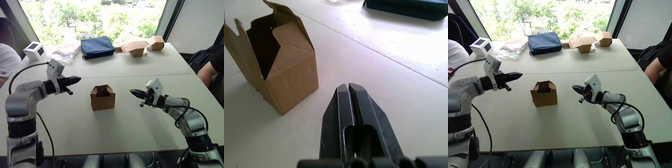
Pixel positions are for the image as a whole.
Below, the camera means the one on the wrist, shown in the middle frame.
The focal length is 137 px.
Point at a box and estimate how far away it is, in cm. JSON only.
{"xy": [281, 70], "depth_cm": 13.8}
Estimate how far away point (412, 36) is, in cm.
29.2
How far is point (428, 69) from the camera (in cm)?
21.9
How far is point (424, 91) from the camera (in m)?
0.189
